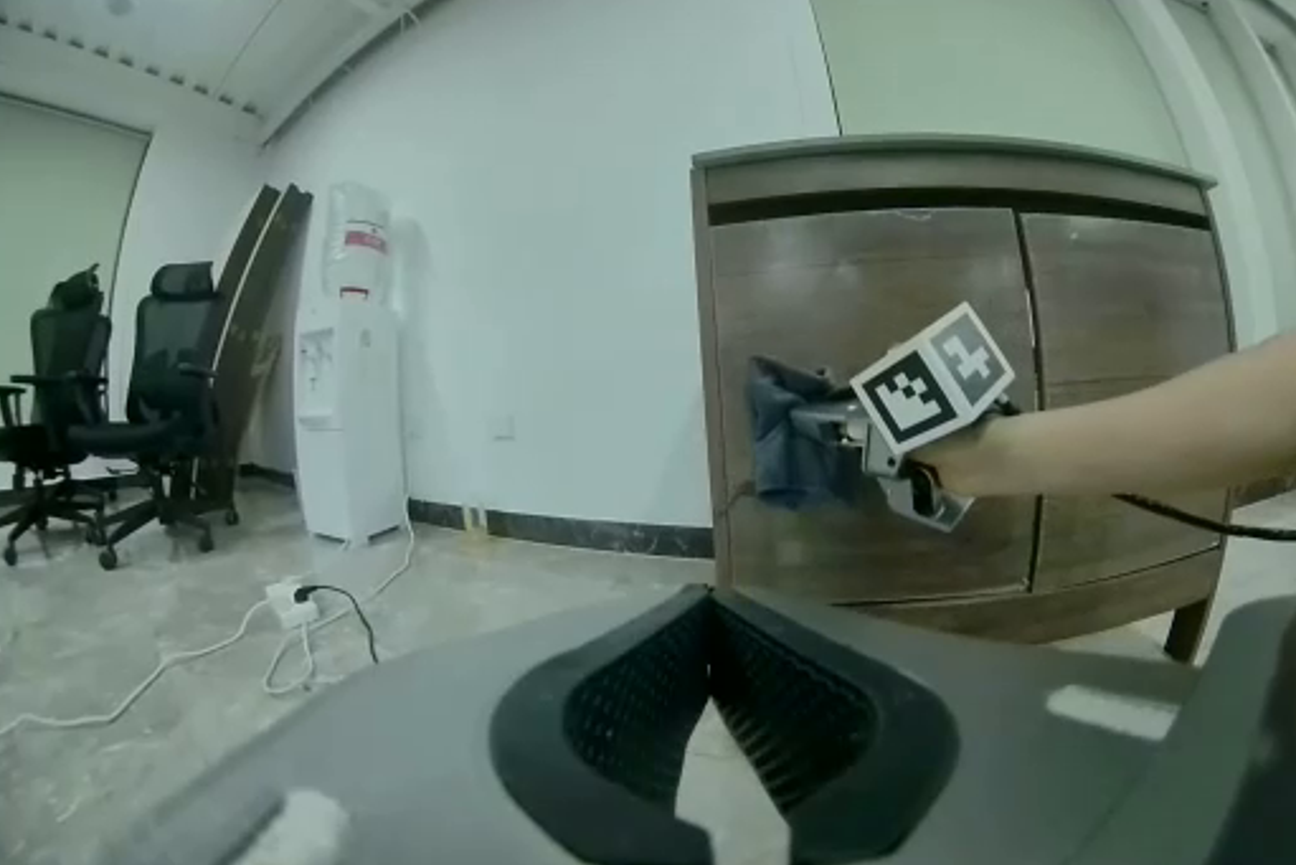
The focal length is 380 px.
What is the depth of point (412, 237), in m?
1.21
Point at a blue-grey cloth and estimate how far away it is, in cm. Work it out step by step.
Position in the image: (800, 468)
Edges: (799, 370), (810, 509)
Size in pixels = sqrt((810 - 799)^2 + (509 - 370)^2) = 139 px
Physical size ≈ 14.2 cm
Distance from the camera = focal length * physical size / size in pixels = 380 * 14.2 / 139 = 38.8 cm
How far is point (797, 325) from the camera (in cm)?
39.9
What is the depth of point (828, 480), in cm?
36.7
